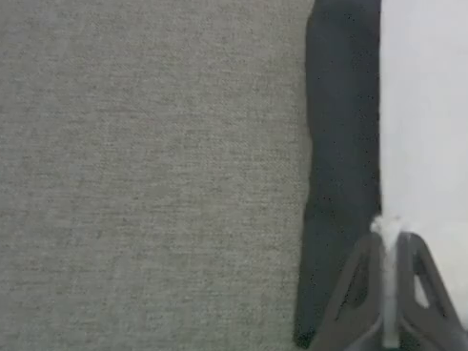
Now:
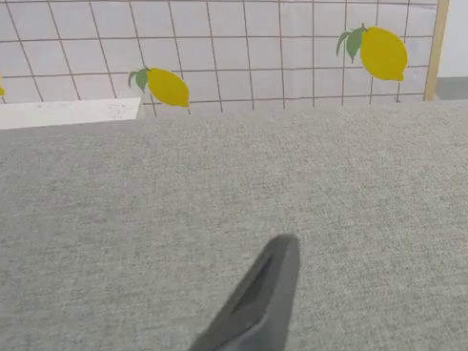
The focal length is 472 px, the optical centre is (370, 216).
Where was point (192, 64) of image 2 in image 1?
out of view
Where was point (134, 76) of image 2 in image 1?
out of view
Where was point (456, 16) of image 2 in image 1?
out of view
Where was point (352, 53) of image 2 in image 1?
out of view
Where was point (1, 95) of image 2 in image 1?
out of view
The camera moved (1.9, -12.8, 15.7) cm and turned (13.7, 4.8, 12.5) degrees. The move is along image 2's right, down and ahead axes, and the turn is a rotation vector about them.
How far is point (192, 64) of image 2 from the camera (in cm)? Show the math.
Same point in image 1: out of view, so can't triangulate
Depth by eye ≈ 66.7 cm
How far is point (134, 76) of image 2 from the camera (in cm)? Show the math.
Same point in image 1: out of view, so can't triangulate
Depth by eye ≈ 65.8 cm
